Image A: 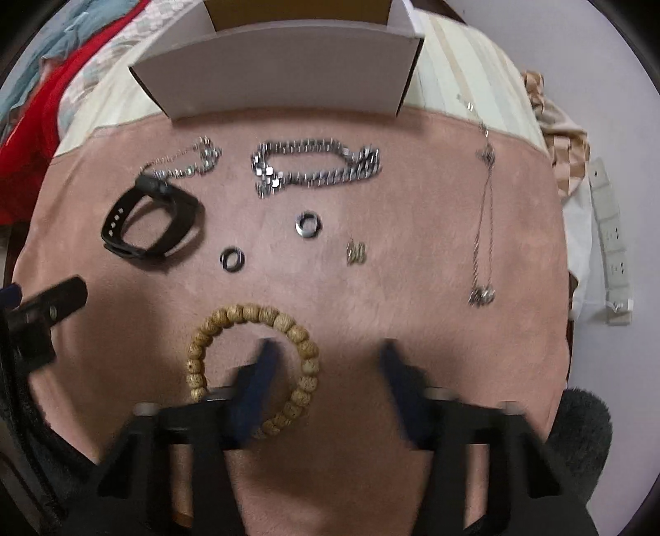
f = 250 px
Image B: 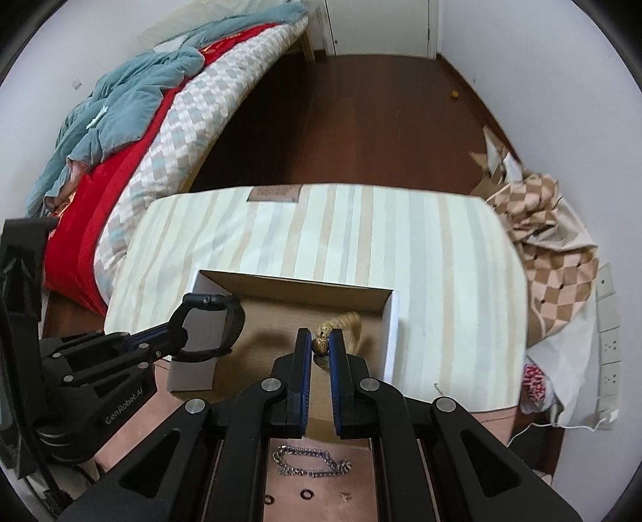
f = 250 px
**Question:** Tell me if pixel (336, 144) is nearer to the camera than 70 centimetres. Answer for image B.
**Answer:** nope

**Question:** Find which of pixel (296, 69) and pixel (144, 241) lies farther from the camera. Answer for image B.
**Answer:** Pixel (296, 69) is farther.

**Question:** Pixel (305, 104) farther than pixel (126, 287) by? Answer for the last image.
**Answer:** By about 84 centimetres.

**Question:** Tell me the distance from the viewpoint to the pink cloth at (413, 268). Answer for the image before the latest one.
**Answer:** Somewhere near 13 centimetres.

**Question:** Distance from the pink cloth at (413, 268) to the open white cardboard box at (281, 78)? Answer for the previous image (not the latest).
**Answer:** That's roughly 14 centimetres.

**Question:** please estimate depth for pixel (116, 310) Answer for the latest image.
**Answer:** The camera is 30 centimetres from pixel (116, 310).

